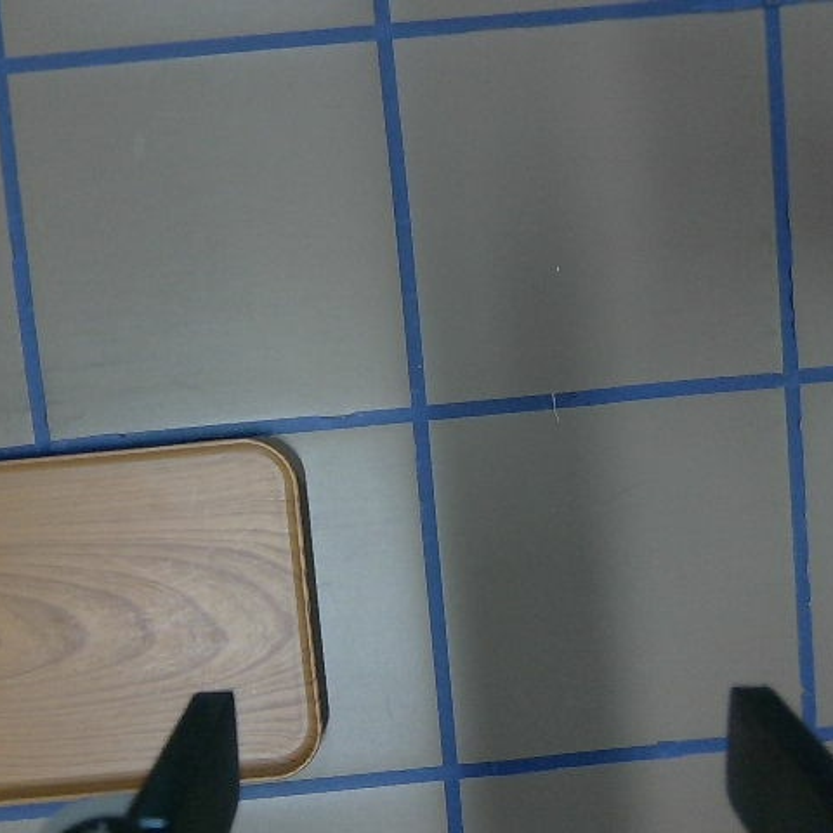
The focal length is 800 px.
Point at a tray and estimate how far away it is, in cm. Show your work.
Pixel: (49, 603)
Edges: (63, 457), (93, 791)
Apparent size = sqrt((93 - 63)^2 + (791 - 457)^2) = 335 px
Real size: about 22.1 cm
Distance = focal length * real size / apparent size = 800 * 22.1 / 335 = 52.8 cm
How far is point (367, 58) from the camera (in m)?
0.503
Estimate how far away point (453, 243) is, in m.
0.511
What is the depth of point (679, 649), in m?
0.528
